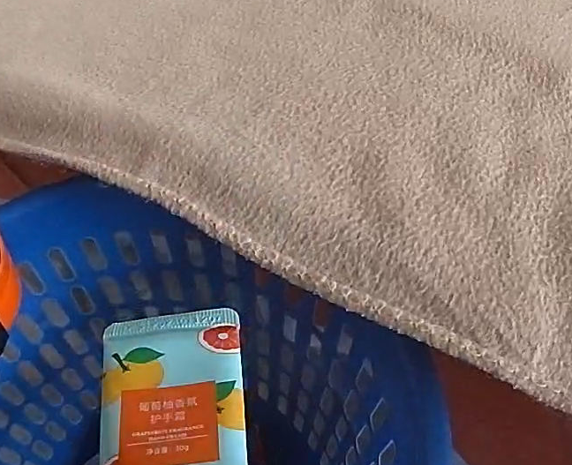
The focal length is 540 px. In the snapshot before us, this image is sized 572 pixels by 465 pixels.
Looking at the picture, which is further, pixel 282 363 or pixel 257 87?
pixel 282 363

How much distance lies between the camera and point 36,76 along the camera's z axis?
0.618ft

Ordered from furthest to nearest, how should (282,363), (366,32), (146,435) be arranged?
(282,363) > (366,32) > (146,435)

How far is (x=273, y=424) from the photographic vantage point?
369 mm

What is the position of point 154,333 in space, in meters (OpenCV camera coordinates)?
(-0.035, 0.026, 0.139)

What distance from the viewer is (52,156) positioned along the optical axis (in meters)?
0.163

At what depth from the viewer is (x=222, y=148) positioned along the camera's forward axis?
0.157 metres

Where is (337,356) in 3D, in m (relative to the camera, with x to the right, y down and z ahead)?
(0.024, 0.055, 0.244)

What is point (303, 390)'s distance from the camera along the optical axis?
12.05 inches

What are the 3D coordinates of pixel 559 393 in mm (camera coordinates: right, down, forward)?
(69, 35, 118)

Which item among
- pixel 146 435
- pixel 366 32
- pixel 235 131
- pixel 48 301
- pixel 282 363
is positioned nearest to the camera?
pixel 146 435

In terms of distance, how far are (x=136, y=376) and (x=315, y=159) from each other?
7.9 cm

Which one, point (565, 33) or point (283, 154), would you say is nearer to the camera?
point (283, 154)

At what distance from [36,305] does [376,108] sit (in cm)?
20.3

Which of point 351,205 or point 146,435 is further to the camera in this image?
point 351,205

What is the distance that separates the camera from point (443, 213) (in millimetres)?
147

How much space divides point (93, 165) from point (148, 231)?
10.2 centimetres

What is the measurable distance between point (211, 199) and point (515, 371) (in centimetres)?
9.3

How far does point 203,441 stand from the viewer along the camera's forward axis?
0.374 feet

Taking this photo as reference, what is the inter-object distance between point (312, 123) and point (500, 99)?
6.9cm

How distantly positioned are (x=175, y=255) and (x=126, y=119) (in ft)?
0.368

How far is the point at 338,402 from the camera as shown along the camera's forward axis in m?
0.264

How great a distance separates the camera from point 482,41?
195 mm
